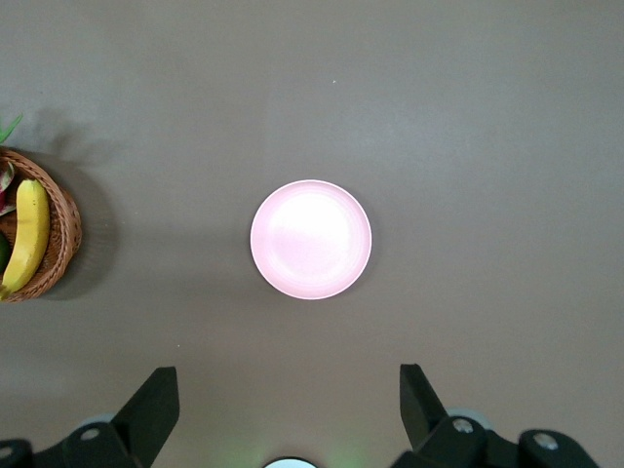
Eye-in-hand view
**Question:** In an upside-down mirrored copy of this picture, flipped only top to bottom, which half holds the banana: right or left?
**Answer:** Left.

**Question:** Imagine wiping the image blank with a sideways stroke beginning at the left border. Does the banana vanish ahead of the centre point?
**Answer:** Yes.

